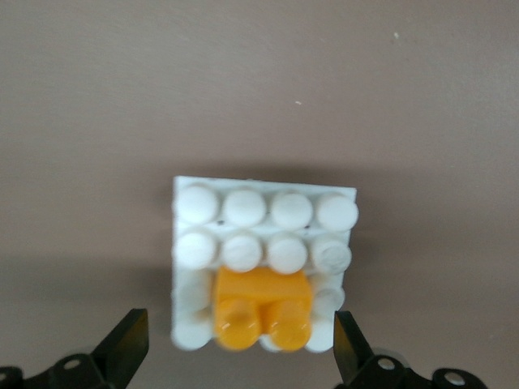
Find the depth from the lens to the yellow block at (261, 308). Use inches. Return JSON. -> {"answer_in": 7.8}
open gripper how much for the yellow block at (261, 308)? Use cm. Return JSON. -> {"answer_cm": 6.2}
